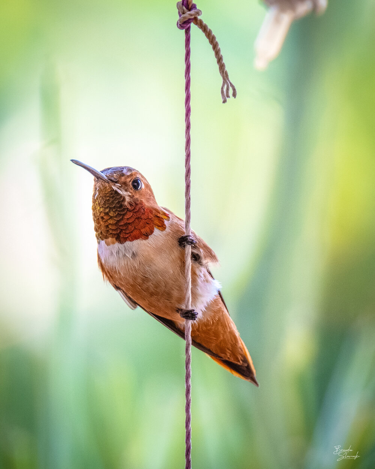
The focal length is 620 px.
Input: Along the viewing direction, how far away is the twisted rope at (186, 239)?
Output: ~0.182 m.
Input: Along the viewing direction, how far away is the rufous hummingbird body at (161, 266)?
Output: ~0.182 m.
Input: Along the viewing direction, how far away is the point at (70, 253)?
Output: ~0.257 m.
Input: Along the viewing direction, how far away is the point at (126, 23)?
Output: ~0.260 m.
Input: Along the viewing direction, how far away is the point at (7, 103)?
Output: ~0.252 m.
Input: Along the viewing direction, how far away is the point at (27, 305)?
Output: ~0.255 m.
